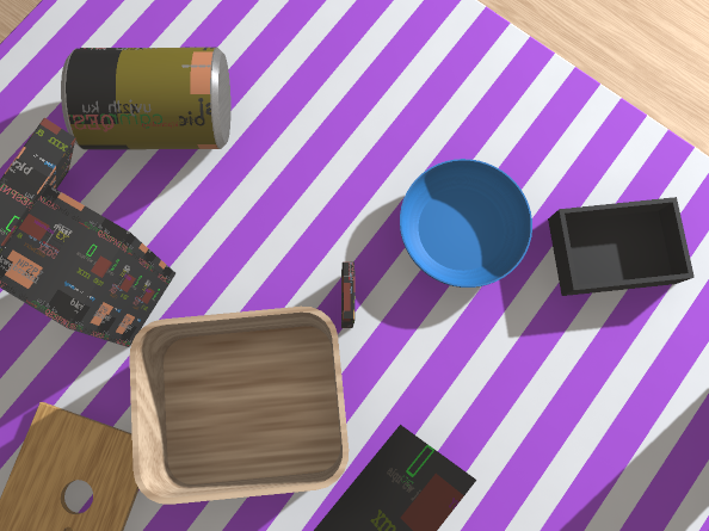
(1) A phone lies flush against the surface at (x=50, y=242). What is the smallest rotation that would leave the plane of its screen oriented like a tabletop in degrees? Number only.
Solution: 0
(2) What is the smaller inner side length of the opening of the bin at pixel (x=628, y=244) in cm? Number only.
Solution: 5.3
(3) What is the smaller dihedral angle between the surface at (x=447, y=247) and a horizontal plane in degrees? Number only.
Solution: 0
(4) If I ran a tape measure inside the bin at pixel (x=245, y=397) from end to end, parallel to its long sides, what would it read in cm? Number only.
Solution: 12.3
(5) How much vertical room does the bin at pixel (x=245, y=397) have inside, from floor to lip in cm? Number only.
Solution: 7.9
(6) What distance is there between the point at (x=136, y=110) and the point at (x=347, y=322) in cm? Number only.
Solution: 20.9
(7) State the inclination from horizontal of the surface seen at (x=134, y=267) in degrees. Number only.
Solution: 90
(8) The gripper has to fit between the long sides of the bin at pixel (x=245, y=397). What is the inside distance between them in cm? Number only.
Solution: 10.4
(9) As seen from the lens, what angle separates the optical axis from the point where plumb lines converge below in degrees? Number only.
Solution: 11
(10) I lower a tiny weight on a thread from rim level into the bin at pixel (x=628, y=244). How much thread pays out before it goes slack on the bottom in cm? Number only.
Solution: 2.4
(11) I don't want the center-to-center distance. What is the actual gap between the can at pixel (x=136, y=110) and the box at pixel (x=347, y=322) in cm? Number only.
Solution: 12.7
